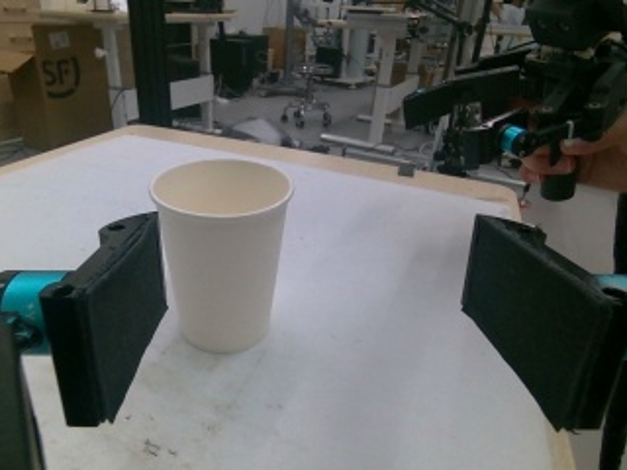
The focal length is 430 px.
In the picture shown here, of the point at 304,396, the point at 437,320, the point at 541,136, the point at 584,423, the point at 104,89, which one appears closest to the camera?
the point at 584,423

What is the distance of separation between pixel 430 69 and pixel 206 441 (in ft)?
10.986

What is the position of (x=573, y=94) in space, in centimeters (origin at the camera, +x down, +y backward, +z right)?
(-8.4, -26.7, 15.4)

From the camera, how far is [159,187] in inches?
8.30

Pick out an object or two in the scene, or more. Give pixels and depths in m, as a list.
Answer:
- cup [222, 255]: 0.195 m

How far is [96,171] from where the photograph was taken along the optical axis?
44.9cm

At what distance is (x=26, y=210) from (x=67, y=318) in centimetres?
37.0

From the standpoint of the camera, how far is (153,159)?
0.498m

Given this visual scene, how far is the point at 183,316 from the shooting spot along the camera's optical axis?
229 mm

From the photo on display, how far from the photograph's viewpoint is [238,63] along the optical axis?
389.8 centimetres

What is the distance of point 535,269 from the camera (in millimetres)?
84

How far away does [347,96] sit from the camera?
4.188 m

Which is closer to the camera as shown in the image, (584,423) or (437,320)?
(584,423)

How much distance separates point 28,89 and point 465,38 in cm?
212.7

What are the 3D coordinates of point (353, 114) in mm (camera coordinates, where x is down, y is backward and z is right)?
(-989, -3531, 320)

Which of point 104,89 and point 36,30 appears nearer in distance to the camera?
point 36,30

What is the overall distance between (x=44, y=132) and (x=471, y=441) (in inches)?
102.91

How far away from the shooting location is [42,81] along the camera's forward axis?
2065 millimetres
